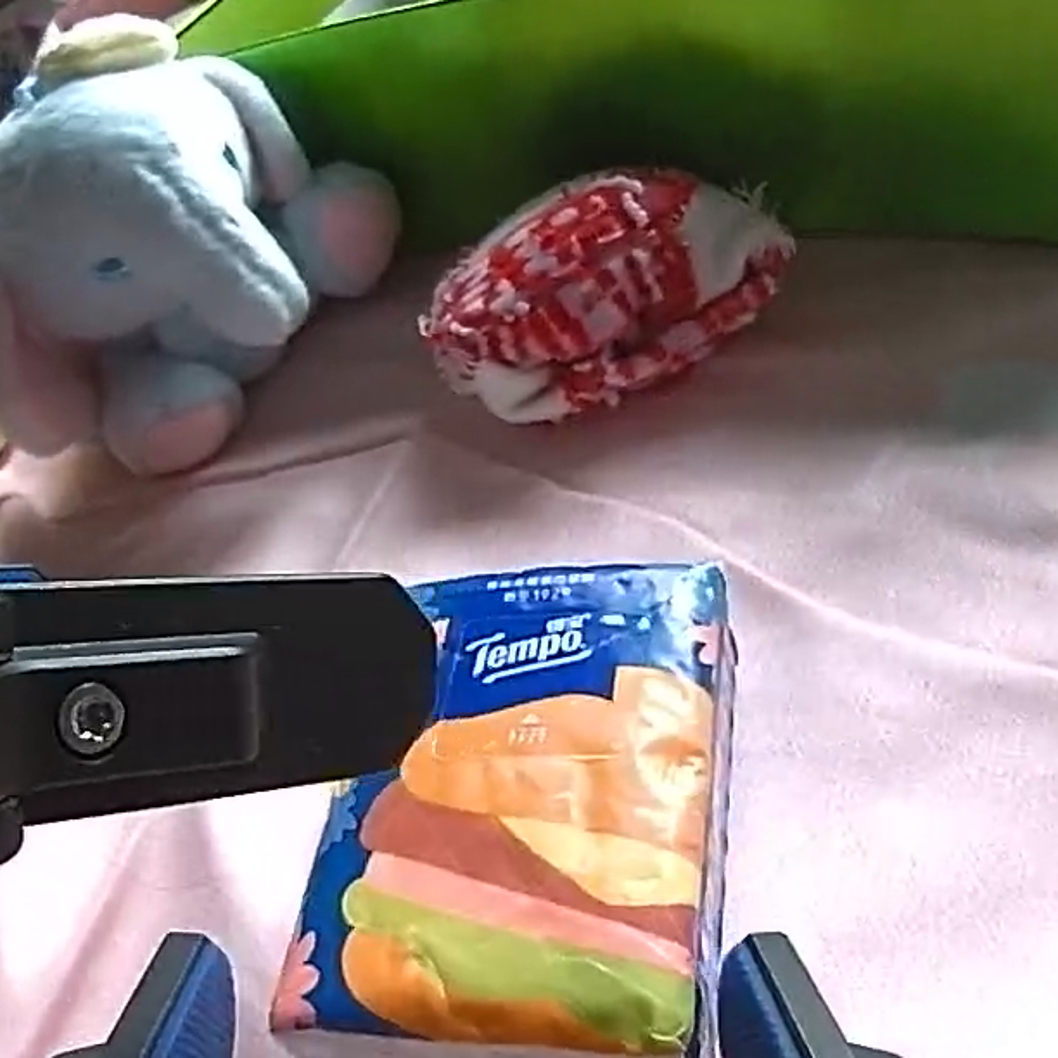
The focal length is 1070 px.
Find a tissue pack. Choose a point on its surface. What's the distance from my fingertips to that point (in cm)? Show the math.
Where the fingertips would meet: at (486, 973), depth: about 12.9 cm
Tissue pack: at (510, 896), depth: about 12.2 cm
Ahead = object depth - fingertip depth = 12.2 - 12.9 = -0.7 cm
Right of the fingertips: about 0.3 cm
Down from the fingertips: about -1.1 cm
Total distance = sqrt(ahead^2 + right^2 + down^2) = sqrt((-0.7)^2 + 0.3^2 + (-1.1)^2) = 1.3 cm
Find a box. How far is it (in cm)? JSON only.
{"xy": [885, 92], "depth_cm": 18.6}
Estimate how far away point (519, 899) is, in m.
0.121
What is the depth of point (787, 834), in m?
0.143
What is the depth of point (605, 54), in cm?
20.1
